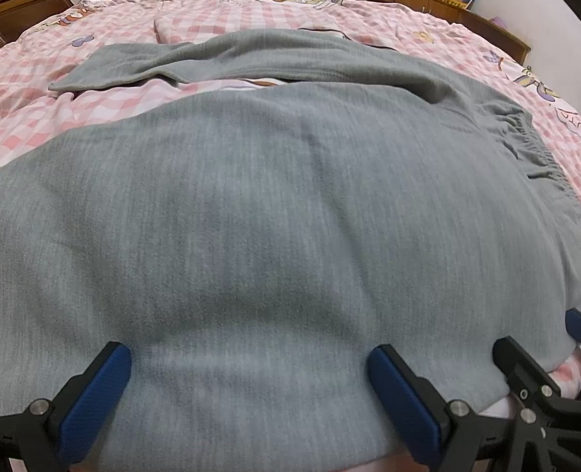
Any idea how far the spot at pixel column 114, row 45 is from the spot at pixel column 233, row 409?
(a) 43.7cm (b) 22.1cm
a

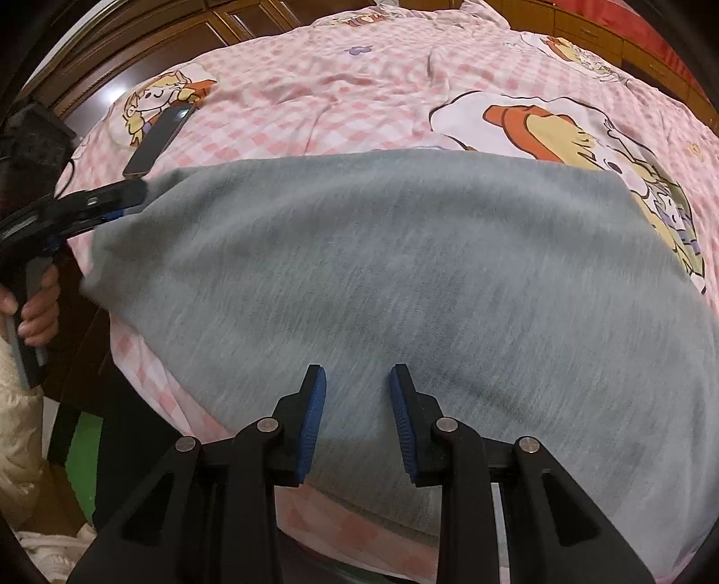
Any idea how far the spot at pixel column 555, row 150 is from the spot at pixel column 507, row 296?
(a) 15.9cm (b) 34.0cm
a

